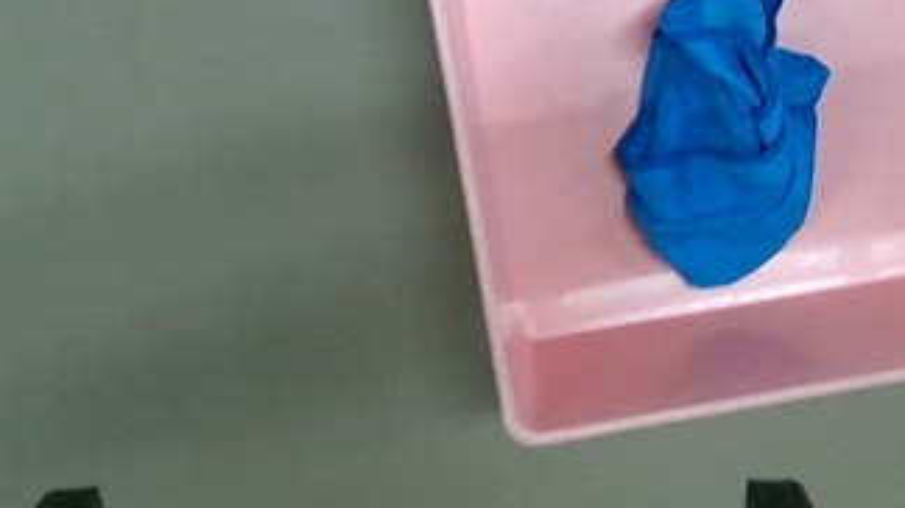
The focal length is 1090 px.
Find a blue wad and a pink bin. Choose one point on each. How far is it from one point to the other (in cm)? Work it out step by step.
Blue wad: pixel (724, 135), depth ≈ 53.0 cm
Pink bin: pixel (828, 372), depth ≈ 49.3 cm
Offset across the image ≈ 11.5 cm
Depth offset = 53.0 − 49.3 = 3.7 cm
Total distance = √(offset across the image² + depth offset²) = √(11.5² + 3.7²) = 12.1 cm
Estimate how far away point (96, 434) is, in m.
0.574
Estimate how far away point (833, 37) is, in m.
0.551
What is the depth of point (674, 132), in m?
0.538
